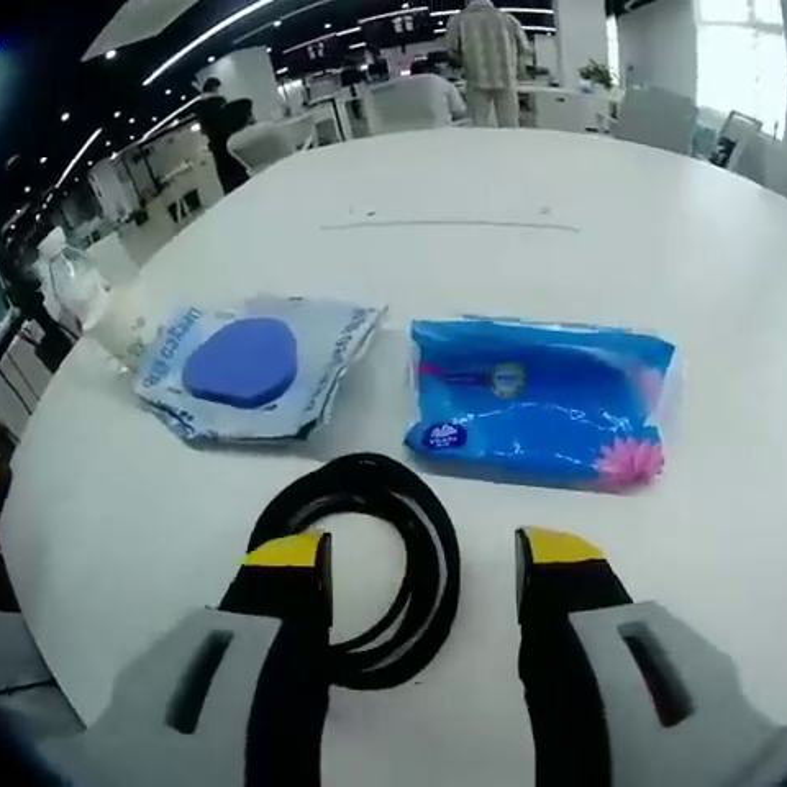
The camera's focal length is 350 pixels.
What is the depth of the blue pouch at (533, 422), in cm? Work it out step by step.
Physical size ≈ 7.1 cm
Endpoints: (527, 477), (545, 325)
Size in the image = √((545 - 527)² + (477 - 325)²) = 153 px
Depth = focal length × physical size / size in the image = 350 × 7.1 / 153 = 16.2 cm
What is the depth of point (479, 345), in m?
0.158
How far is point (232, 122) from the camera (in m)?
2.056
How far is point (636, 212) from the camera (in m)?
0.316
